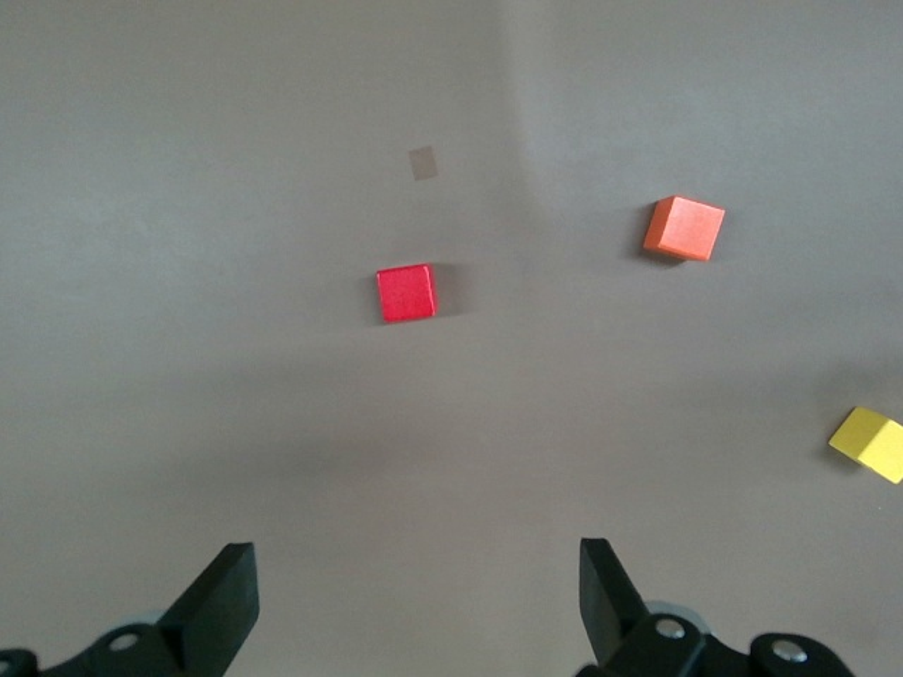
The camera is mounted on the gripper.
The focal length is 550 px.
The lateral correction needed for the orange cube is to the right.
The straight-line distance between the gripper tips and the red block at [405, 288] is 369 mm.
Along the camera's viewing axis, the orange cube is 496 mm out.
